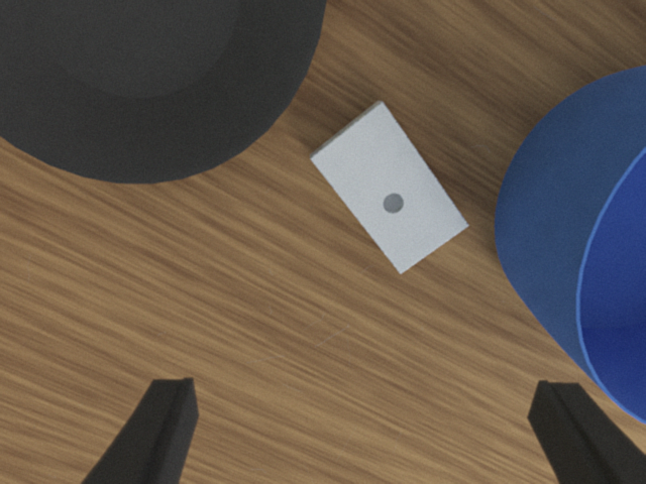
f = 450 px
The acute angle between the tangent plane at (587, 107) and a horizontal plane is 86 deg.
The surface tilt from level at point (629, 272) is 0 deg.
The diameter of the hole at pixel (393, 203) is 1.1 cm.
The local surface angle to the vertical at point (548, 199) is 2 deg.
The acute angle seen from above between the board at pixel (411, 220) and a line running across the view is 52 deg.
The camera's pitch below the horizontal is 71 deg.
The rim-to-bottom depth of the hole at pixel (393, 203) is 0.5 cm.
